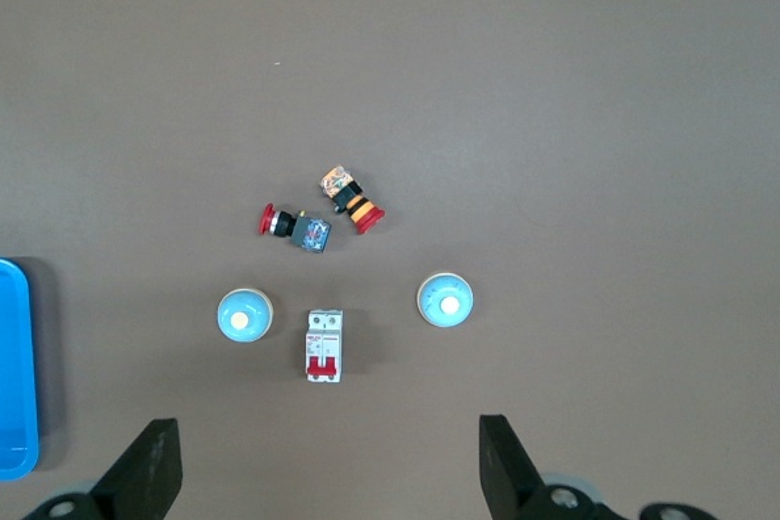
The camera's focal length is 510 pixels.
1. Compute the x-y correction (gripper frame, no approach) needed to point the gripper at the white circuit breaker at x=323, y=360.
27 millimeters left and 110 millimeters down
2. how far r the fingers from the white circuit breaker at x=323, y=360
roughly 384 millimeters
